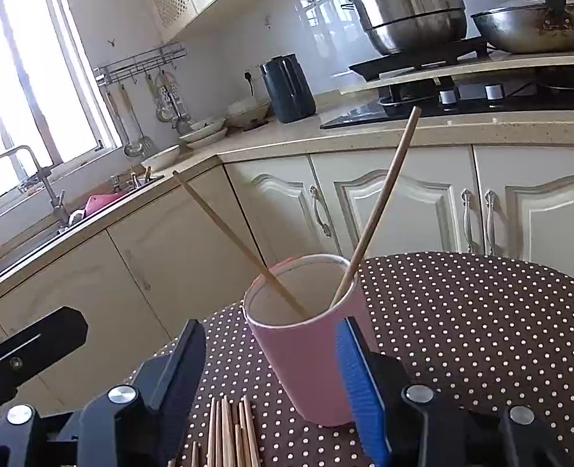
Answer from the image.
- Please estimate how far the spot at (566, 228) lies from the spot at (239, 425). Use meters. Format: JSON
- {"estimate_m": 0.568}
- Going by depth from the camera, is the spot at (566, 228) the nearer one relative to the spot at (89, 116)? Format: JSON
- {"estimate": true}
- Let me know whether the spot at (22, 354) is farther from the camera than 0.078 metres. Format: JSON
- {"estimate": true}
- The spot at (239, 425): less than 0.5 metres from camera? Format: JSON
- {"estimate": true}
